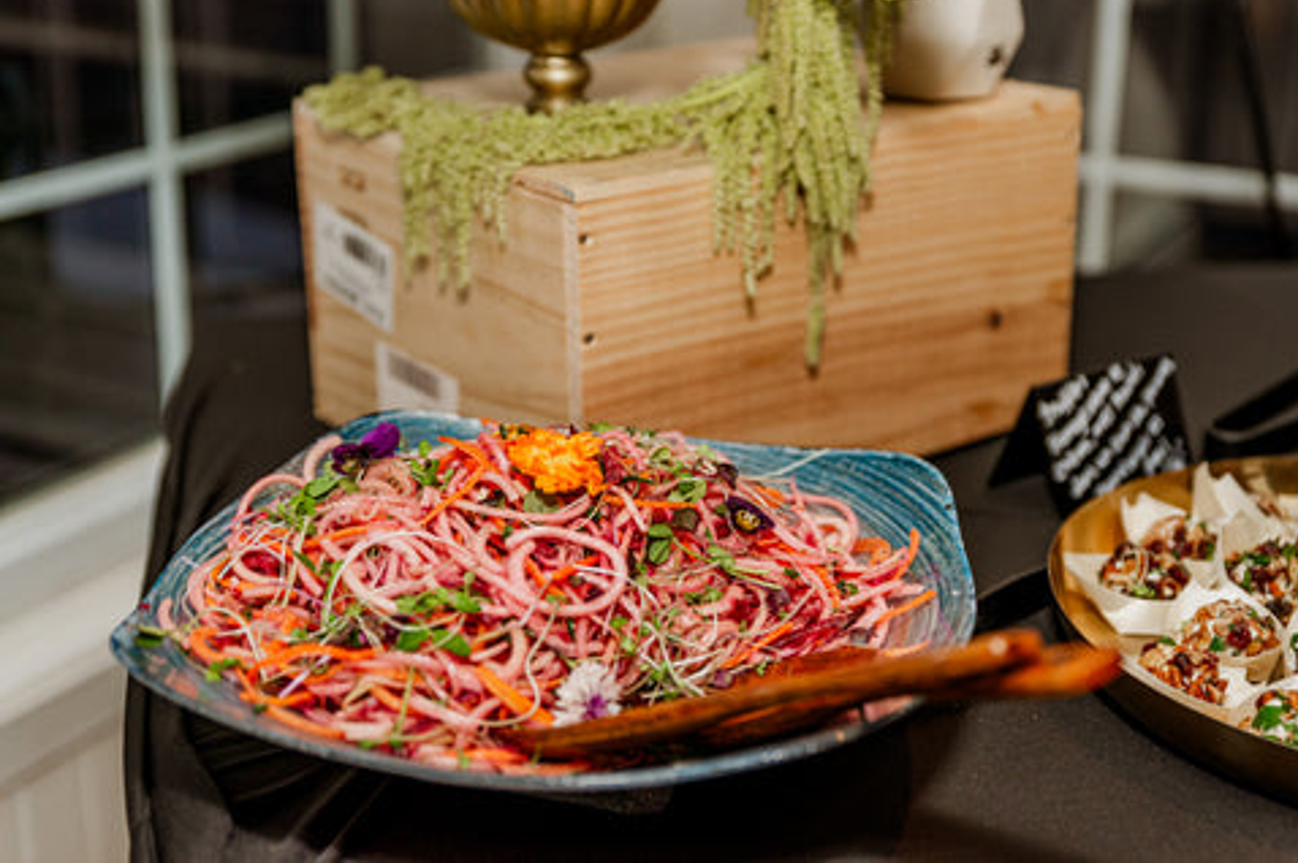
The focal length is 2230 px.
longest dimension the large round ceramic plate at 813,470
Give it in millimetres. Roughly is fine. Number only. 415
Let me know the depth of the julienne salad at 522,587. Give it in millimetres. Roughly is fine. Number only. 988
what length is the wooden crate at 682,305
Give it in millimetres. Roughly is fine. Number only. 462
